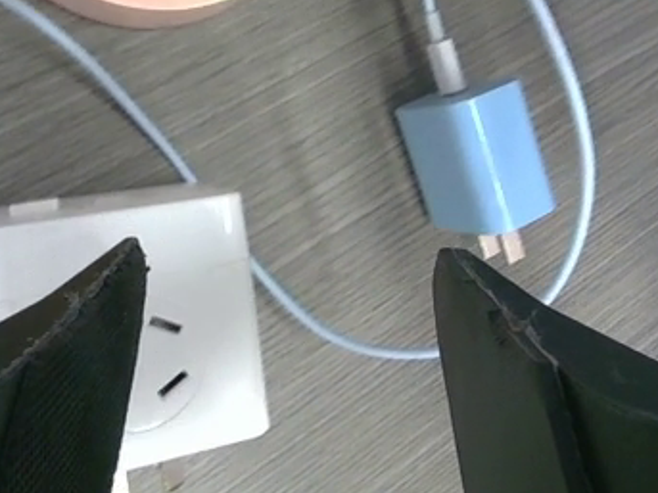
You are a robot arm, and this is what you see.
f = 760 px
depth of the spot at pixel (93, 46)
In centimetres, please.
21.1 centimeters.

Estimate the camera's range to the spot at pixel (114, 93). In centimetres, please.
20.6 centimeters.

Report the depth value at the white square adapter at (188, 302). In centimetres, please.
17.2 centimeters.

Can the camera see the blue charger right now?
Yes.

